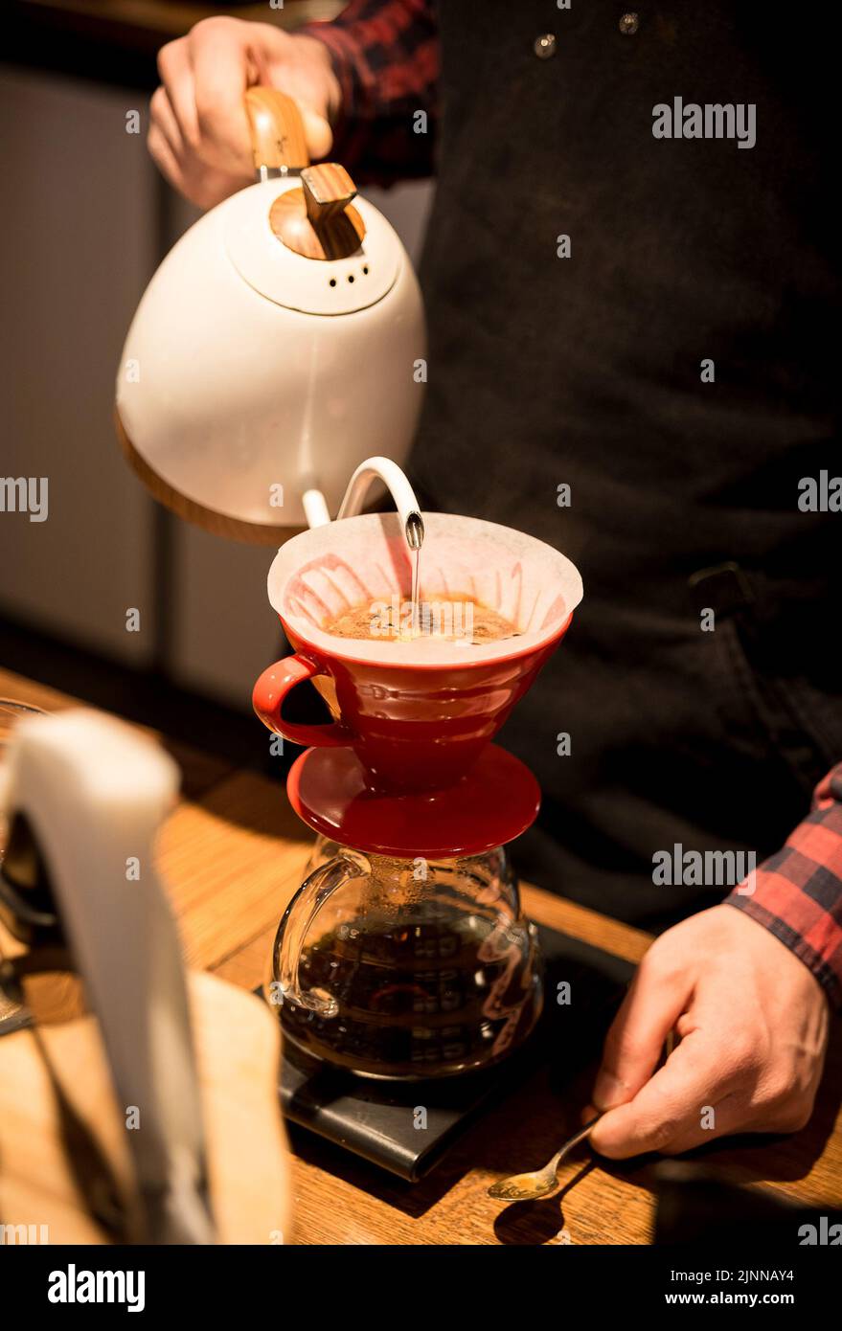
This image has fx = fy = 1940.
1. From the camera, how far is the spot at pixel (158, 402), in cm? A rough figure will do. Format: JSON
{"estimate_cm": 85}
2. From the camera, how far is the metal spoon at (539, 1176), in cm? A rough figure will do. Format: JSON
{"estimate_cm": 79}
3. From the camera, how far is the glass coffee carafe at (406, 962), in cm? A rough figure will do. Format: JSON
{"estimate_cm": 82}
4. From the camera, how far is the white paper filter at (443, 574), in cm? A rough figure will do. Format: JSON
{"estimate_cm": 81}
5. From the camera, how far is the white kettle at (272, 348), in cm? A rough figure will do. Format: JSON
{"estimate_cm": 82}
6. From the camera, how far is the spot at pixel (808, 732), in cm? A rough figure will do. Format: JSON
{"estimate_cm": 107}
